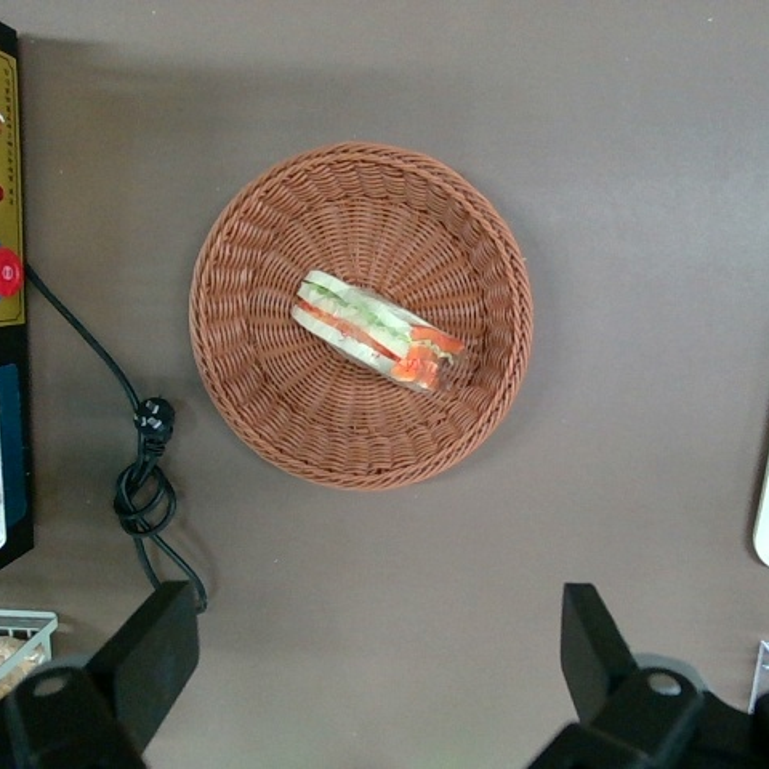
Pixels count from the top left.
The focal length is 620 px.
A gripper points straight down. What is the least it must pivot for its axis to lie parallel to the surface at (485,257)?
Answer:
30°
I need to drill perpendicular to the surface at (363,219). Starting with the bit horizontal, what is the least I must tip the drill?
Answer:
86°
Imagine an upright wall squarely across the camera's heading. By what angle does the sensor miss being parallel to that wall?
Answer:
78°
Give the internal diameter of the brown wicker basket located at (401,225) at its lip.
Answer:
273 millimetres
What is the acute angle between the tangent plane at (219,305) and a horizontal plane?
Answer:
58°
